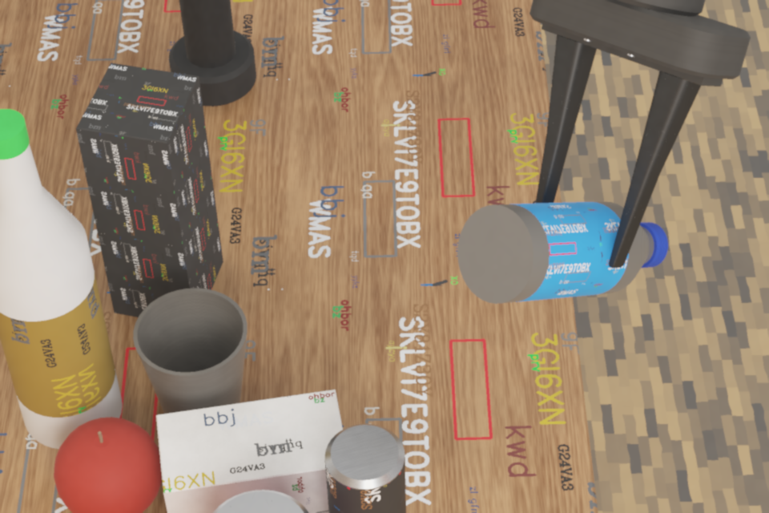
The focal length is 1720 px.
Test: the bottle seen at (551, 251) width greater than 4 centimetres? (Y/N)
Y
Find which of the box seen at (248, 451) and the bottle seen at (551, 251) lies farther from the camera.
In this photo, of the box seen at (248, 451) and the bottle seen at (551, 251), the more distant one is the box.
distance from the box seen at (248, 451) to the cup seen at (193, 345)? Round it.
The real-world distance between the box seen at (248, 451) and the cup seen at (193, 345) is approximately 14 centimetres.
